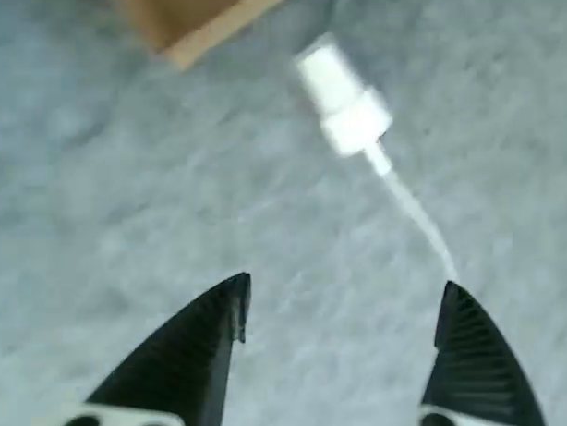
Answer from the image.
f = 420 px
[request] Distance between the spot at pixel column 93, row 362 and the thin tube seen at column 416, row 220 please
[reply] Close to 16.8 cm.
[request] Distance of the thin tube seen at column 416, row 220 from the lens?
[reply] That's 19.6 cm.
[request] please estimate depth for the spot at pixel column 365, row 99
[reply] Maybe 15.9 cm.
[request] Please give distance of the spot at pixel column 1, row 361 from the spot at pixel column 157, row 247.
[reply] roughly 9.4 cm
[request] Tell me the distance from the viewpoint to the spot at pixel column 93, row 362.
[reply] Maybe 20.3 cm.
